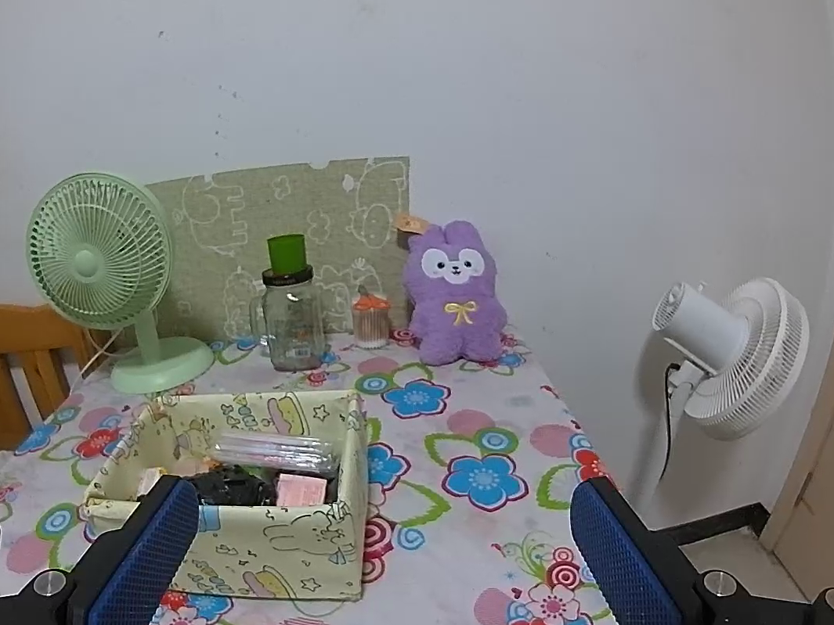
In terms of the image's left and right, which way does the green fan at column 97, row 240 go to reach the small container at column 371, row 321?
Right.

From this view, does the purple plush appear narrower than 0.048 metres? Write 1 for yes and 0 for no.
0

Horizontal direction for moving the white fan at column 745, row 346 to the small container at column 371, row 321? (left/right)
Left.

Keeping the white fan at column 745, row 346 where it is, which way must the purple plush be moved to reach it, right or left?
Right.

Up or down in the image: which way must the green fan at column 97, row 240 move to reach the white fan at column 745, row 346?
Down.

